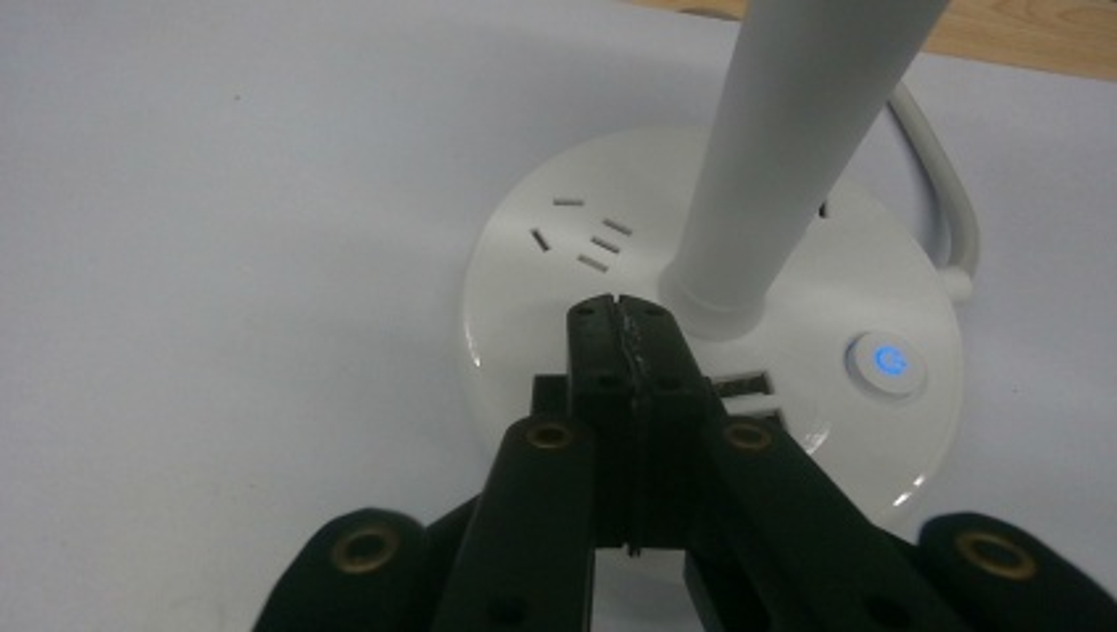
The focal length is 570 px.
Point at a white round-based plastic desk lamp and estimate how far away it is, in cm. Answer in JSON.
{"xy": [699, 219], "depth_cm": 11.0}
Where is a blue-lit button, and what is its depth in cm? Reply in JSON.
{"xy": [886, 367], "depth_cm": 12.3}
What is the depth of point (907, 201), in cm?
19.0
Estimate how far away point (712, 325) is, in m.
0.125
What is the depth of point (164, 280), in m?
0.168
